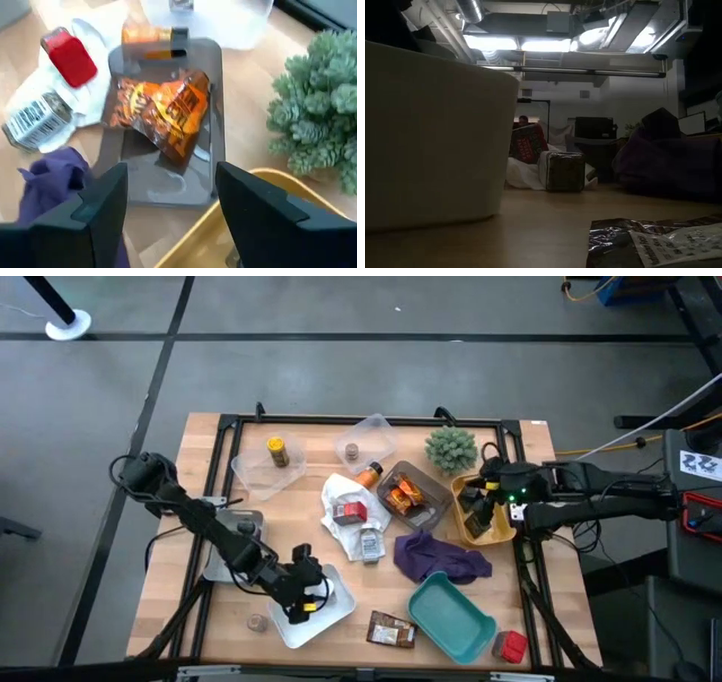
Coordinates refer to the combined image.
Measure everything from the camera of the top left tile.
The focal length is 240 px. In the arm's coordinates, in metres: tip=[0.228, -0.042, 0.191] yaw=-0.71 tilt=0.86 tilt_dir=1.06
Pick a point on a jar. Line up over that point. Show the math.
Jar: at (36, 122)
Where the gripper would land: (193, 226)
Gap right in the image ≈ -0.201 m
Gap up in the image ≈ 0.134 m
Image right, in the arm's axes = (cos(yaw), sin(yaw)) = (cos(-0.71), sin(-0.71)) = (0.758, -0.652)
Image up, in the arm's axes = (-sin(yaw), cos(yaw)) = (0.652, 0.758)
Move = gap right · image right + gap up · image up = -0.201 · (0.758, -0.652) + 0.134 · (0.652, 0.758) = (-0.065, 0.233) m
Goal = tip + move = (0.228, -0.042) + (-0.065, 0.233) = (0.163, 0.191) m
Length of the move = √((-0.065)² + 0.233²) = 0.242 m
Lined up before moving (within 0.02 m)? 0.242 ≥ 0.02, so no
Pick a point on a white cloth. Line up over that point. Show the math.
White cloth: at (91, 88)
Where the gripper would land: (193, 226)
Gap right in the image ≈ -0.130 m
Gap up in the image ≈ 0.189 m
Image right, in the arm's axes = (cos(yaw), sin(yaw)) = (cos(-0.71), sin(-0.71)) = (0.758, -0.652)
Image up, in the arm's axes = (-sin(yaw), cos(yaw)) = (0.652, 0.758)
Move = gap right · image right + gap up · image up = -0.130 · (0.758, -0.652) + 0.189 · (0.652, 0.758) = (0.025, 0.228) m
Goal = tip + move = (0.228, -0.042) + (0.025, 0.228) = (0.253, 0.186) m
Length of the move = √(0.025² + 0.228²) = 0.229 m
Lined up before moving (within 0.02 m)? 0.229 ≥ 0.02, so no
